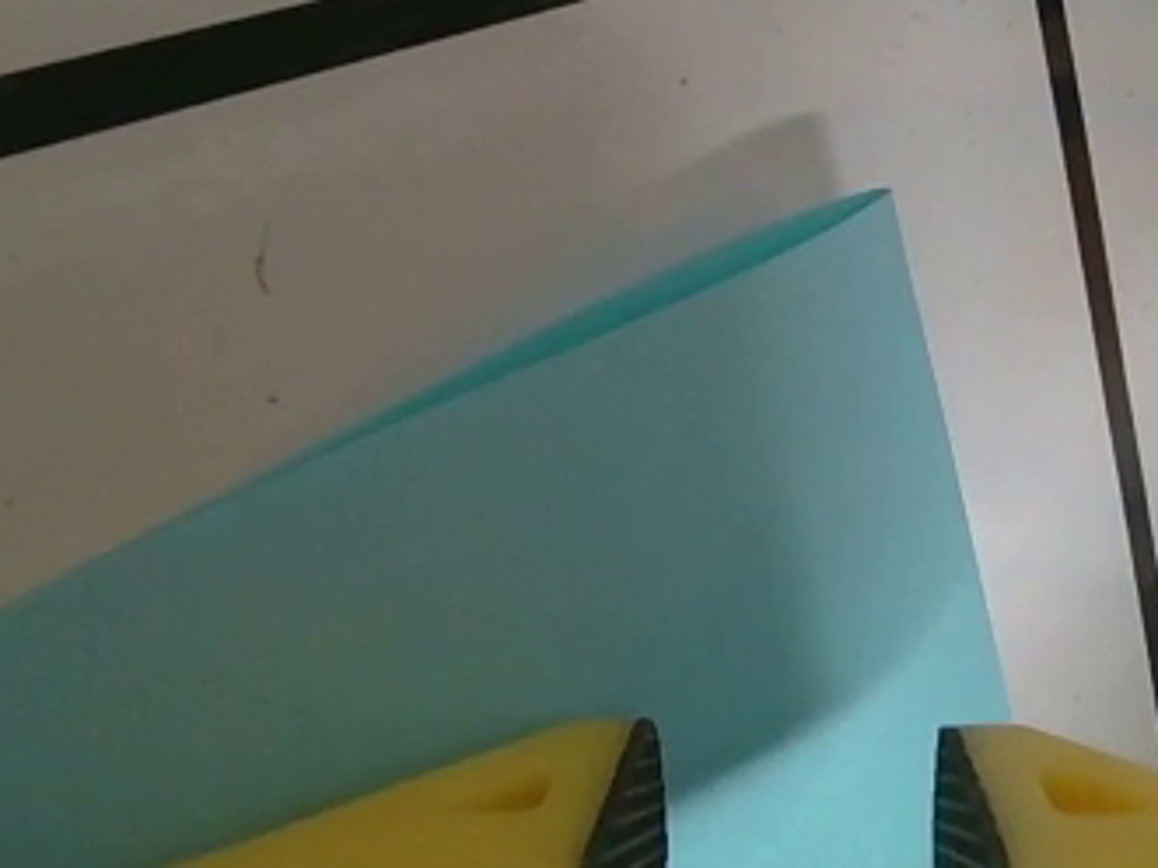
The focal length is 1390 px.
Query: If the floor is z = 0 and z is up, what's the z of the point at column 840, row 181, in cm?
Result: 0.0
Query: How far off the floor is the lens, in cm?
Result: 7.9
